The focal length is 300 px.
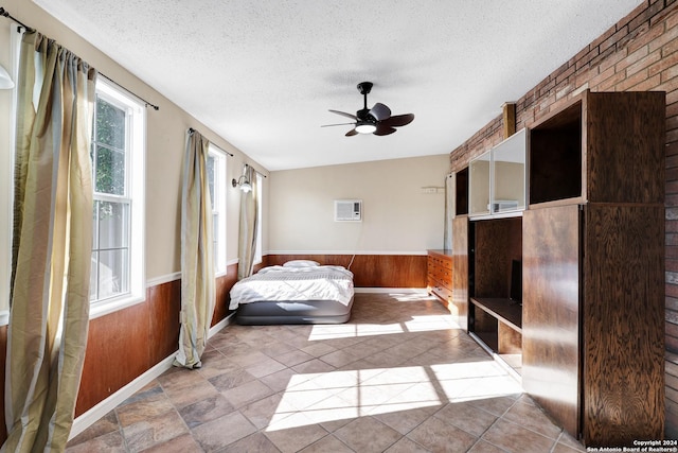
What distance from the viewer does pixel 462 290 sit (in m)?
3.92

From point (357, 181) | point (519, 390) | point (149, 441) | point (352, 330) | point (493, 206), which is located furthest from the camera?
point (357, 181)

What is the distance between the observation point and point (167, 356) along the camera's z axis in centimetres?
295

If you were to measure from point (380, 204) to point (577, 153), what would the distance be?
4082 millimetres

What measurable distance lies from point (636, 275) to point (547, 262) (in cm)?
46

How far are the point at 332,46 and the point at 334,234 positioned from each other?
14.7 ft

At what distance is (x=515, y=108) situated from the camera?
11.8ft

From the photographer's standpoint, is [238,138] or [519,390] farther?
[238,138]

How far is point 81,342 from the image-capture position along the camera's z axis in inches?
72.4

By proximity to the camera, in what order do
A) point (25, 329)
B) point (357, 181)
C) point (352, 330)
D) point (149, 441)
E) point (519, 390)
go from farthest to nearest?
point (357, 181), point (352, 330), point (519, 390), point (149, 441), point (25, 329)

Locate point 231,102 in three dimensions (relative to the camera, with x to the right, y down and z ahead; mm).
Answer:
(-1107, -1276, 3125)

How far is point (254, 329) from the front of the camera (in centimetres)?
411

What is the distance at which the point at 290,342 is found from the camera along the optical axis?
363cm

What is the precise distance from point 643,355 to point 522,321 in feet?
2.44

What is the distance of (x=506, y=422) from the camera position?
2107 millimetres

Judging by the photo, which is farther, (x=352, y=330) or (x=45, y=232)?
(x=352, y=330)

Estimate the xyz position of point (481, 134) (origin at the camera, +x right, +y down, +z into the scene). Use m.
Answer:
(2.18, -1.41, 4.65)

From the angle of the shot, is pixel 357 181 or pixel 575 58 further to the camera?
pixel 357 181

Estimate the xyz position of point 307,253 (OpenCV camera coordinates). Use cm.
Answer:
(-67, 57, 652)

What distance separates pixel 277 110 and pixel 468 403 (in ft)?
10.9

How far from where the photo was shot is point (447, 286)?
16.1ft

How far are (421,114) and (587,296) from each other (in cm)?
273

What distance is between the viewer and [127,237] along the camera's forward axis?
8.51 feet
